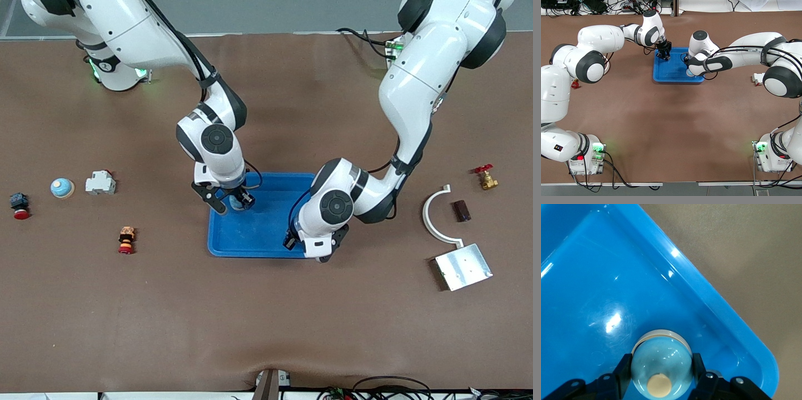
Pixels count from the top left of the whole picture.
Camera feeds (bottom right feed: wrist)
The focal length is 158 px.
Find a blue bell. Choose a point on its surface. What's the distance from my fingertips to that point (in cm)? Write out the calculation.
Where the fingertips would meet: at (662, 360), depth ≈ 16.4 cm
Blue bell: at (661, 367), depth ≈ 12.8 cm
Ahead = object depth - fingertip depth = 12.8 - 16.4 = -3.6 cm
Right of the fingertips ≈ 0.2 cm
Down from the fingertips ≈ -0.7 cm
Distance = √(ahead² + right² + down²) = √((-3.6)² + 0.2² + (-0.7)²) = 3.7 cm
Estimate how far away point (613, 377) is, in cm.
11.2
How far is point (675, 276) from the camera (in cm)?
14.2
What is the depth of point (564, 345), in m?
0.17
